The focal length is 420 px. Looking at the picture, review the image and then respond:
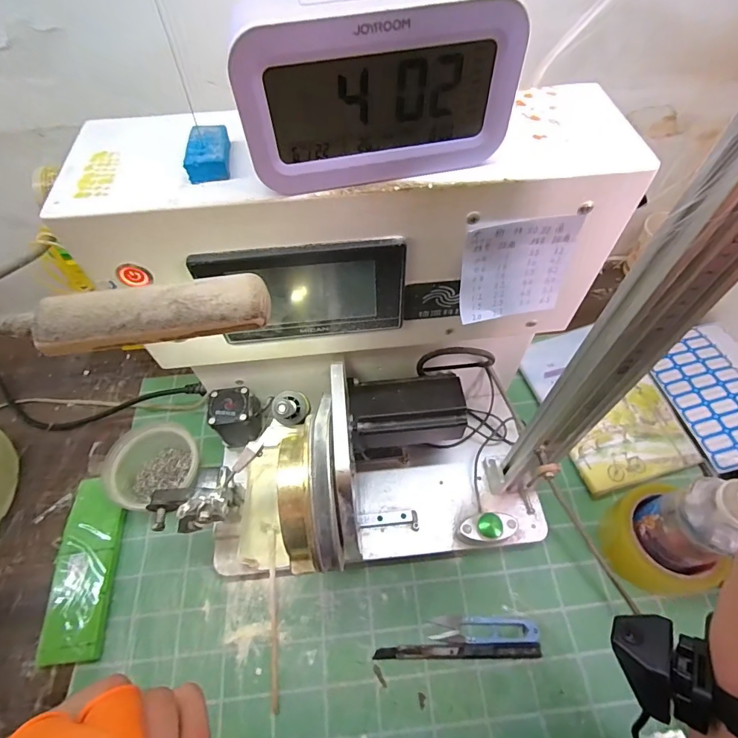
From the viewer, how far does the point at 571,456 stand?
491 mm

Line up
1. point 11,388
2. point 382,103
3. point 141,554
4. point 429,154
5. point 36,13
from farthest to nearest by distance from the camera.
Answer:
1. point 11,388
2. point 141,554
3. point 36,13
4. point 429,154
5. point 382,103

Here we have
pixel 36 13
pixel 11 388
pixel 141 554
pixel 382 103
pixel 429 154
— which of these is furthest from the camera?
pixel 11 388

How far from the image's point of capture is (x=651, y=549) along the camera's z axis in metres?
0.405

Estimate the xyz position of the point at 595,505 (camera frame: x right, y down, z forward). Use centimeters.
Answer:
(25.4, 15.2, 47.2)

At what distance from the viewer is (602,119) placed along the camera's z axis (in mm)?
266

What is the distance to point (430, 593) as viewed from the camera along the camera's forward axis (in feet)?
1.429

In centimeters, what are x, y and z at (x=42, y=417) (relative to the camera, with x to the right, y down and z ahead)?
(-44.4, 6.5, 57.3)

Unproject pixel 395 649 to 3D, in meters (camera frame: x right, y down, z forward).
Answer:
(0.026, 0.271, 0.406)

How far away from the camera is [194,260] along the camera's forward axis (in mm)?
259

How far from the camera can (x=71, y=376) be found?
61.1cm

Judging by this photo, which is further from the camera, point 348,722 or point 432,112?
point 348,722

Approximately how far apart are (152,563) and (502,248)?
476 millimetres

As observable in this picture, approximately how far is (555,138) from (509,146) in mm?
32

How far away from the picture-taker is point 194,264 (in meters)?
0.259

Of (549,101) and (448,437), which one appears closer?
(549,101)

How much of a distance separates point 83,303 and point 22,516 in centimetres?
48.2

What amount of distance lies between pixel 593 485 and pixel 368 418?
271mm

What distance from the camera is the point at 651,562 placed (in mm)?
402

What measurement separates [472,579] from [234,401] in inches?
12.19

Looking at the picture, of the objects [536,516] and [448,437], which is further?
[448,437]

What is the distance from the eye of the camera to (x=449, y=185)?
238 mm

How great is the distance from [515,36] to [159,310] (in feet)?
0.662
